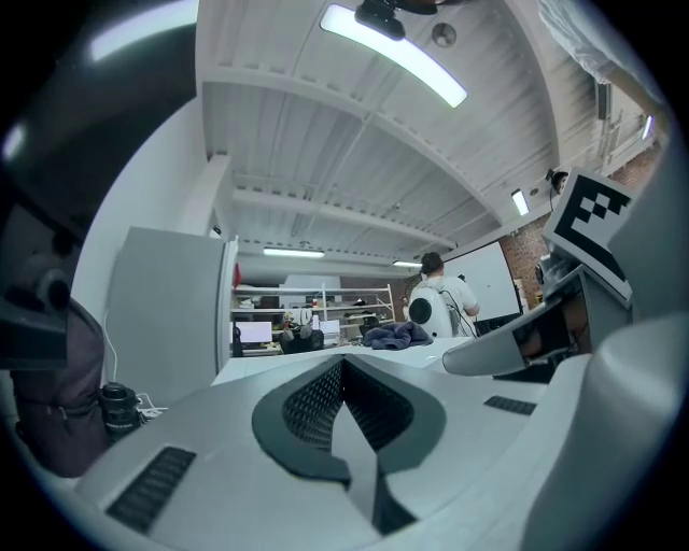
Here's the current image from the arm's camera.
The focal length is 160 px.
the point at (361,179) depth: 2.079 m.
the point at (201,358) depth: 0.479 m.
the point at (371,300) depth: 4.540 m.
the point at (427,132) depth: 1.405 m.
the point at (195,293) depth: 0.536 m.
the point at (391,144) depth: 1.579 m.
